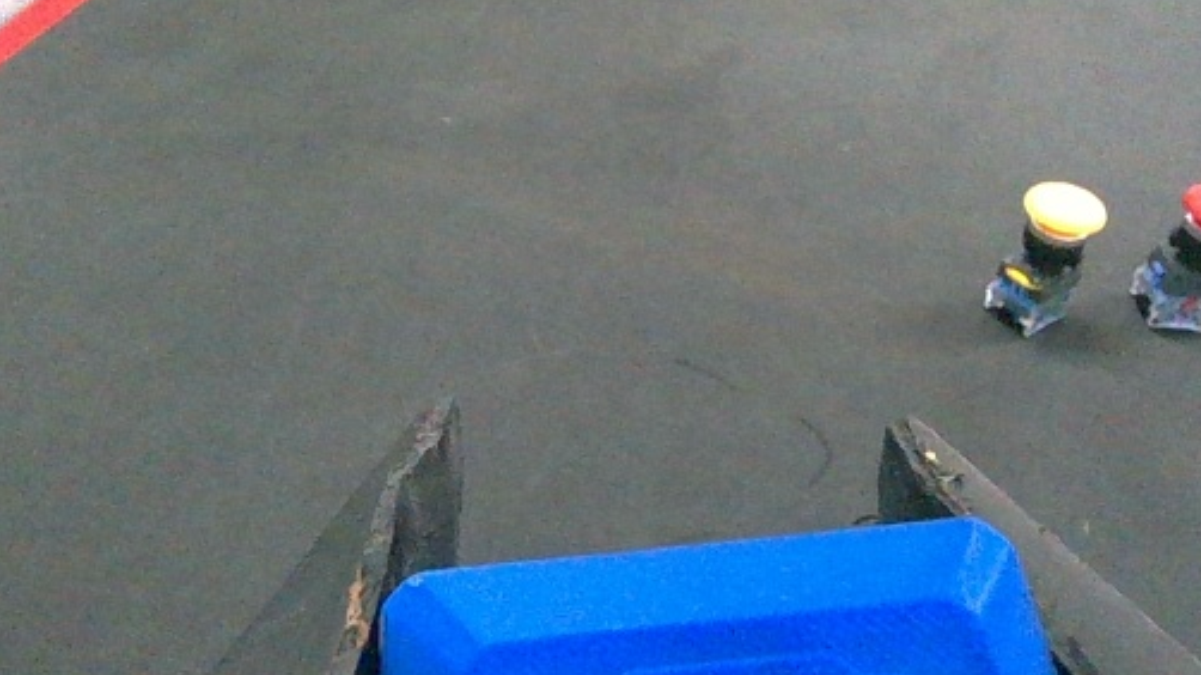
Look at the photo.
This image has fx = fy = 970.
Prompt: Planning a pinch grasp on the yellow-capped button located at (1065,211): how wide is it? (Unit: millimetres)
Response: 39 millimeters

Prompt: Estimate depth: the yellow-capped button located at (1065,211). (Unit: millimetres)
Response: 484 millimeters

